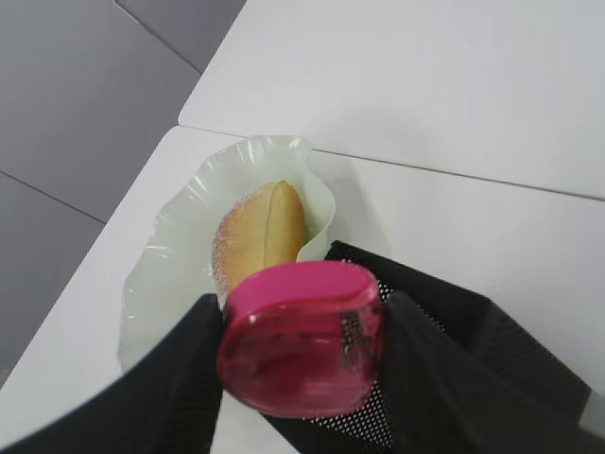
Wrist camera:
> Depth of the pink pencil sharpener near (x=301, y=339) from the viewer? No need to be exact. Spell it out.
four inches
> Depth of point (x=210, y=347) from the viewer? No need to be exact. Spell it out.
four inches
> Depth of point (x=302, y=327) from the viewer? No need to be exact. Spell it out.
four inches
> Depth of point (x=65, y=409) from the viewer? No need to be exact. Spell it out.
twenty inches
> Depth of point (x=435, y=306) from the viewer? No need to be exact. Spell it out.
six inches
